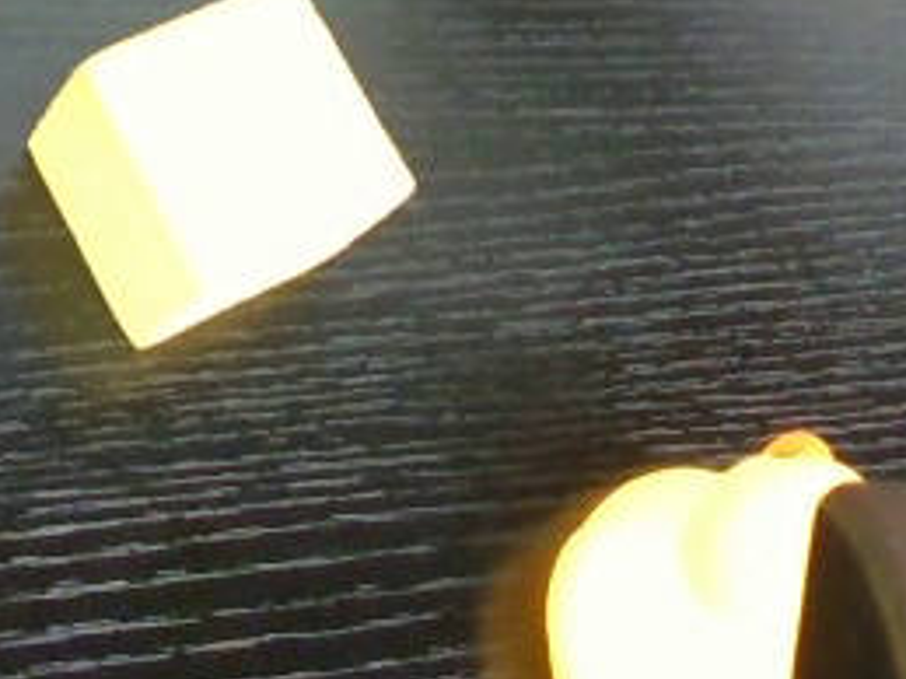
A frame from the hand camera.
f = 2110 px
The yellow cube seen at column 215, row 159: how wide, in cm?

The yellow cube seen at column 215, row 159: about 4.8cm.

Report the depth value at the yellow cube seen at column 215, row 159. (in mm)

Roughly 295mm from the viewpoint.

